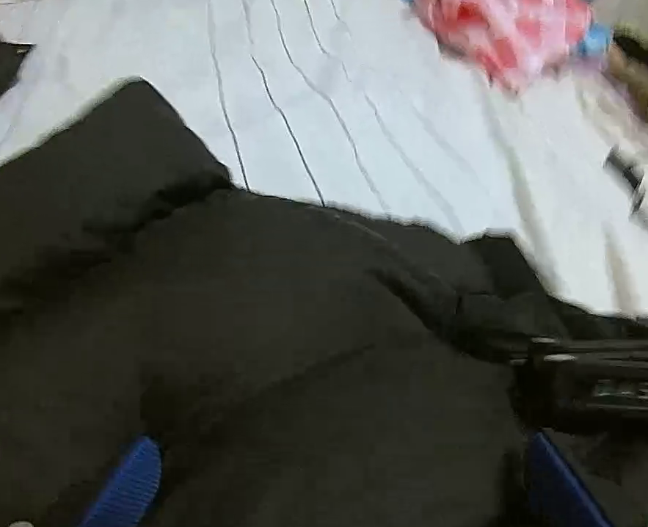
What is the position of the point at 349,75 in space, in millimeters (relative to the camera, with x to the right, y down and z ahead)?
(31, -239, 536)

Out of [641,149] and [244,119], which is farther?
[641,149]

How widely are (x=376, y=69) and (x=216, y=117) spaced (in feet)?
0.829

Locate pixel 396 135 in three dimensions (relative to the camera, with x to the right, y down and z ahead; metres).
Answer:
(0.075, -0.136, 0.461)

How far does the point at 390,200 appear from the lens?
0.382 metres

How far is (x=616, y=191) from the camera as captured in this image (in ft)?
1.704

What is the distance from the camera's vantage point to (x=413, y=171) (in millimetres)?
423

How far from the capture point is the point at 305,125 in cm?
43.4

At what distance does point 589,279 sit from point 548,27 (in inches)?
25.89

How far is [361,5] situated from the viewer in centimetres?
69.1

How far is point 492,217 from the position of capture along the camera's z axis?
15.91 inches

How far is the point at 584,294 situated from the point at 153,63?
51.8cm

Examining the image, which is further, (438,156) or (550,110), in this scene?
(550,110)

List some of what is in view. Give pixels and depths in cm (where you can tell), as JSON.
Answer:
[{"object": "big black puffy jacket", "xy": [208, 335]}, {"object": "black cable", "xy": [627, 174]}, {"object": "white striped bed sheet", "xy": [340, 78], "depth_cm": 52.3}, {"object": "pink checked cloth", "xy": [502, 12], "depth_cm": 69.3}]

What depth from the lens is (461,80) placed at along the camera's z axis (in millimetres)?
613

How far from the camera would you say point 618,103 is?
28.90 inches

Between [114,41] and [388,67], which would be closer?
[114,41]

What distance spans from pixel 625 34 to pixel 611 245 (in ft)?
4.037
